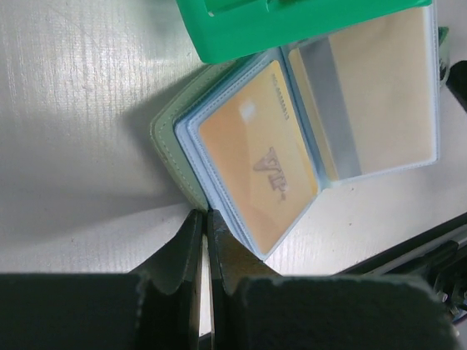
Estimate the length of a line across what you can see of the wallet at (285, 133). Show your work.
True size ≈ 12.8 cm
Edges: (184, 192), (437, 47)
Size in the image = √((437 − 184)² + (192 − 47)²) = 292 px
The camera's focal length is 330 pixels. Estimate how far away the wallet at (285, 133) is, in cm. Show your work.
Depth = focal length × true size ÷ size in the image = 330 × 12.8 ÷ 292 = 14.5 cm
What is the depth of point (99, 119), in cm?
12.4
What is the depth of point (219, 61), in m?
0.107
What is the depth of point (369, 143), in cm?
17.2
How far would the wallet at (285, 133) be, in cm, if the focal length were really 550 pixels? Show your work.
Depth = focal length × true size ÷ size in the image = 550 × 12.8 ÷ 292 = 24.1 cm
